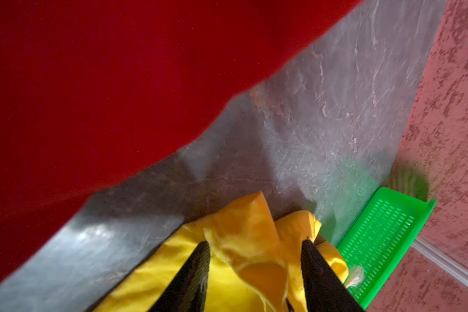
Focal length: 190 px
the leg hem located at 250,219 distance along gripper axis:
9 millimetres
